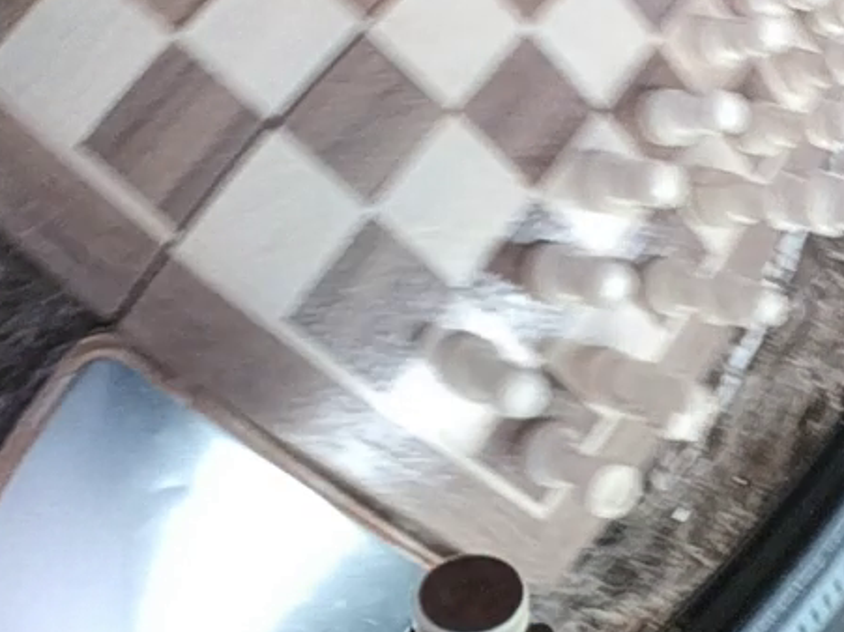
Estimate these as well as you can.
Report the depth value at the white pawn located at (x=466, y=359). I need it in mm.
Roughly 149 millimeters from the viewpoint.
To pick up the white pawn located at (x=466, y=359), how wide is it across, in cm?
Something like 1.2 centimeters.
